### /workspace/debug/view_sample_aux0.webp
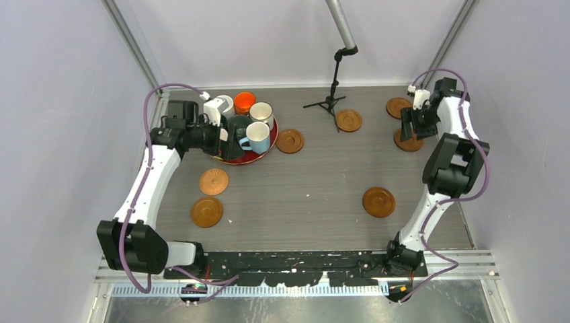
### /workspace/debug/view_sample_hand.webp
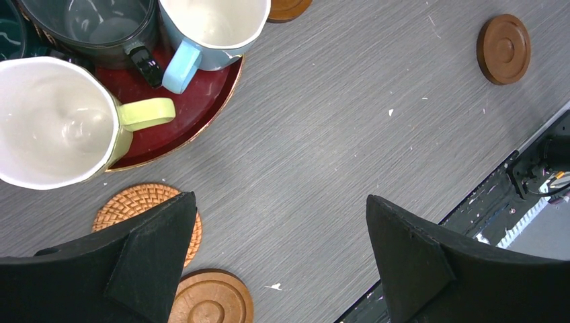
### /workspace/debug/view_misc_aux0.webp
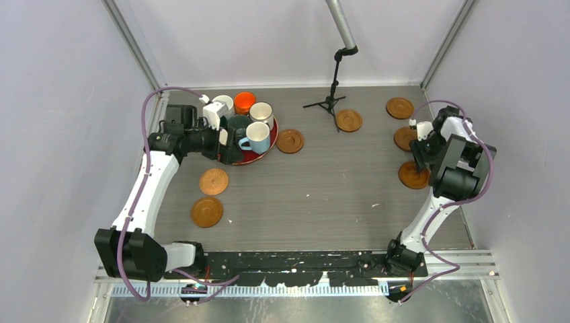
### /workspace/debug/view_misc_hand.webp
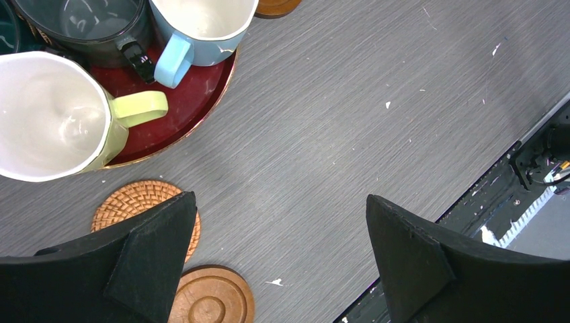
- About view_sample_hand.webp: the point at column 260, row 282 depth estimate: 0.358 m
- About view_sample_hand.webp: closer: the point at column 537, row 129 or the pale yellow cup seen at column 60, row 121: the pale yellow cup seen at column 60, row 121
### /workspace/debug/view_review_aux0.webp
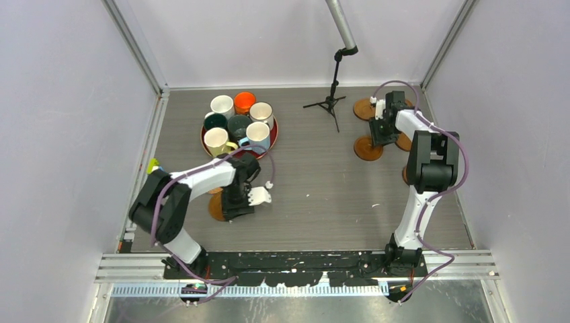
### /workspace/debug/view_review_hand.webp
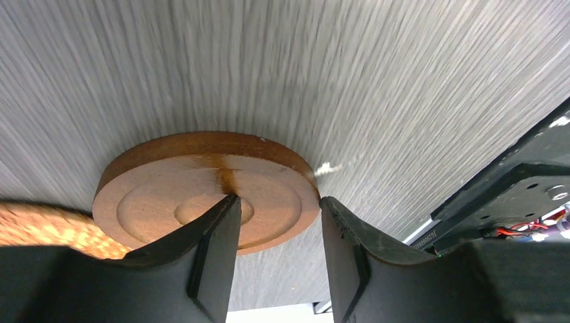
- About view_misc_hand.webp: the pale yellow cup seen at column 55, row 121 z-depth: 0.263 m
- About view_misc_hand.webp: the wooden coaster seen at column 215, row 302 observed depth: 0.335 m
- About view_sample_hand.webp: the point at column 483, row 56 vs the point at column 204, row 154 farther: the point at column 483, row 56
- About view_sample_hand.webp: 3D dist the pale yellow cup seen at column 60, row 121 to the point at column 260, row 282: 0.273 m
